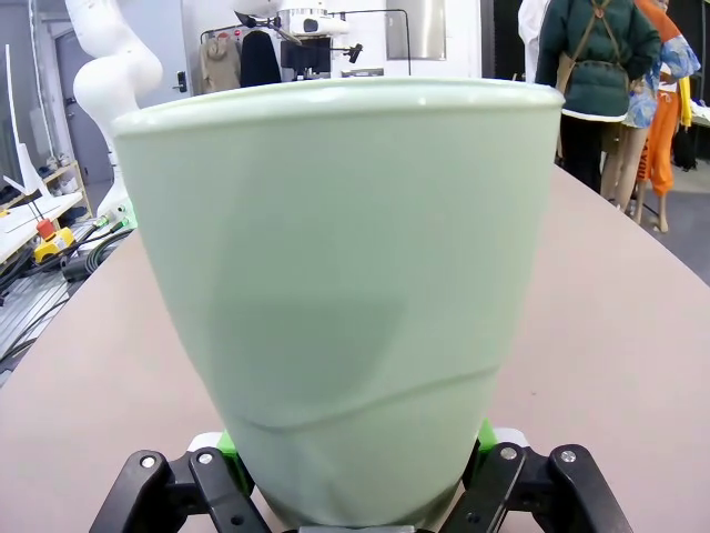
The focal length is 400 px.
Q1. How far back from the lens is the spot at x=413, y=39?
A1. ~333.3 centimetres

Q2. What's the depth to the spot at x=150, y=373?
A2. ~23.4 centimetres

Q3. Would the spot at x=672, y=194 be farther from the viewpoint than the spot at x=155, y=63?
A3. yes

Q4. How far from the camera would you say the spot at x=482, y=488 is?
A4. ~8.3 centimetres

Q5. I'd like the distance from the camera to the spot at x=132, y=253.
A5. ~39.1 centimetres

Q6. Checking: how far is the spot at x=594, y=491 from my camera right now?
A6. ~7.3 centimetres

